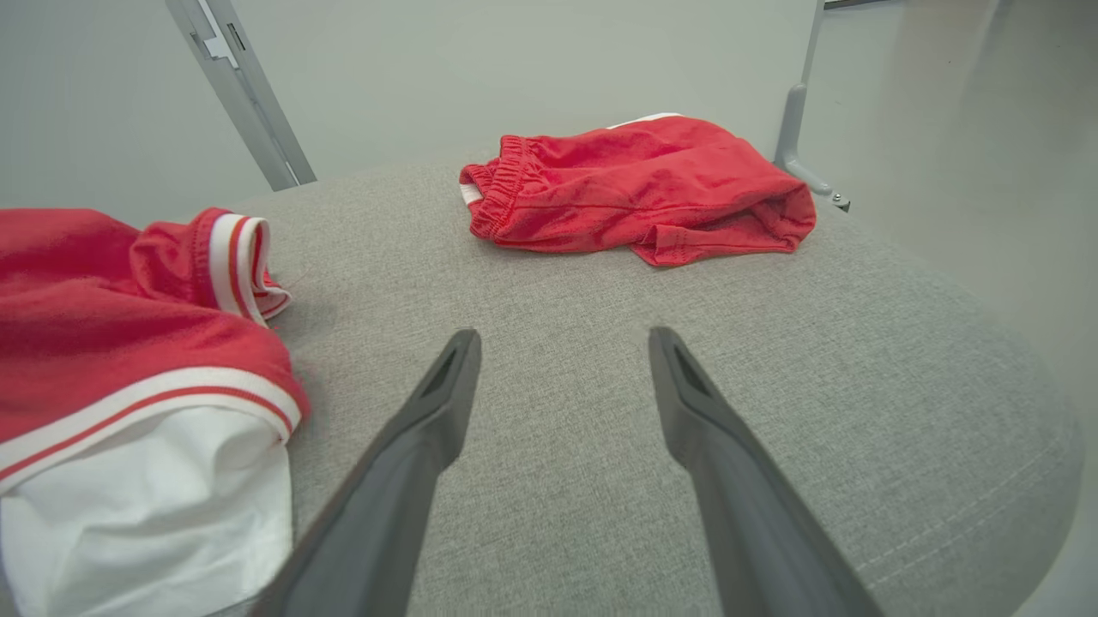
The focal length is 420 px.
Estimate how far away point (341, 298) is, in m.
0.253
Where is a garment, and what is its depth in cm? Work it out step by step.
Location: (657, 185)
Edges: (472, 212), (789, 175)
Size in the image = √((789 − 472)² + (212 − 175)²) = 319 px
Real size ≈ 18.6 cm
Depth = focal length × real size / size in the image = 420 × 18.6 / 319 = 24.5 cm
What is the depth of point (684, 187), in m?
0.251
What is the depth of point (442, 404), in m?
0.084
